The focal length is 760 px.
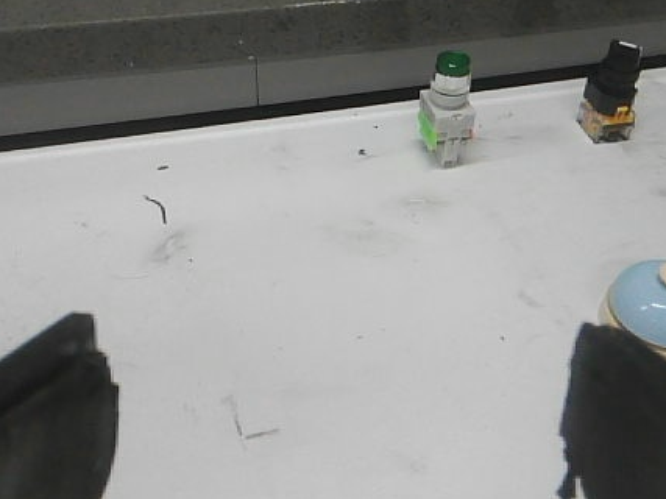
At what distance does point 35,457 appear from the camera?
8.8 cm

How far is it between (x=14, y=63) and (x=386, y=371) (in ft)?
1.063

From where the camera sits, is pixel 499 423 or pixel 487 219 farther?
pixel 487 219

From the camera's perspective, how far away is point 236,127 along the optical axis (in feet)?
1.929

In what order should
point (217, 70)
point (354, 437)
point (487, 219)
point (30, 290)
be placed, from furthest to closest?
point (217, 70) > point (487, 219) > point (30, 290) > point (354, 437)

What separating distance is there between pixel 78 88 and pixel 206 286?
0.620 ft

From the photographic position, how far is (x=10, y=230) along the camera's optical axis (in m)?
0.500

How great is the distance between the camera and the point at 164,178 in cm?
54.1

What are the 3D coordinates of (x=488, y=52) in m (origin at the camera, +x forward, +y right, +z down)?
(0.609, 0.126, -0.160)

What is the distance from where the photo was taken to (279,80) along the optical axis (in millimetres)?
584

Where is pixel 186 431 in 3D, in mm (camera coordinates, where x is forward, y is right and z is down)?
(397, -74, 91)

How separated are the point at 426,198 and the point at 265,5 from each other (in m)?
0.178

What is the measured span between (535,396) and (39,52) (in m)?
0.385

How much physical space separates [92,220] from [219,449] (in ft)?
0.644

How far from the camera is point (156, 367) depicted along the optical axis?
42.5cm

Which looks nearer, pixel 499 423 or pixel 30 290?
pixel 499 423

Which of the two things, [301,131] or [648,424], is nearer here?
[648,424]

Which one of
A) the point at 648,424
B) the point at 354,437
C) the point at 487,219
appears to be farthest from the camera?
the point at 487,219

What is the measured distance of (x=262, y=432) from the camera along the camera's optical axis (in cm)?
39.6

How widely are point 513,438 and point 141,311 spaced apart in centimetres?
22.0

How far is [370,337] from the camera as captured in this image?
0.441 m

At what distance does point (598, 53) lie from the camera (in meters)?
0.639

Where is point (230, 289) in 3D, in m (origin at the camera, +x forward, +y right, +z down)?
(0.467, -0.062, 0.024)
